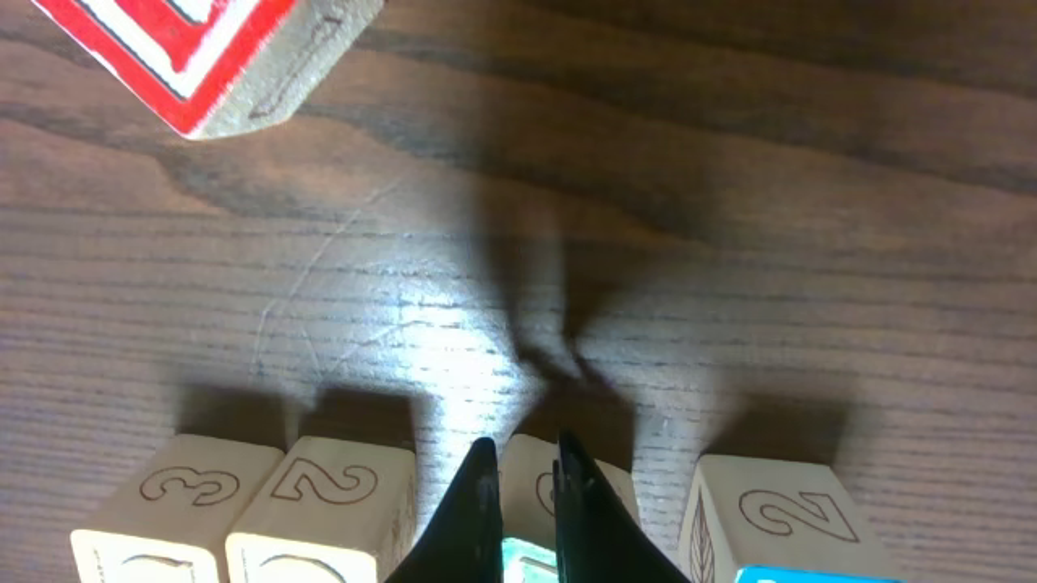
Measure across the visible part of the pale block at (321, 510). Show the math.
True size ≈ 3.4 cm
Opposite edges: (248, 510), (413, 510)
Size in pixels = 413 - 248 = 165 px
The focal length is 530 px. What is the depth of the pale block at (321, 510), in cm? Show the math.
Distance from the camera = focal length * true size / size in pixels = 530 * 3.4 / 165 = 10.9 cm
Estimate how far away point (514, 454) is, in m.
0.114
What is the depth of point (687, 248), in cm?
10.2
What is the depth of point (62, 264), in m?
0.116
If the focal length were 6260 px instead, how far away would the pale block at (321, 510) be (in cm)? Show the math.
Distance from the camera = focal length * true size / size in pixels = 6260 * 3.4 / 165 = 129.0 cm
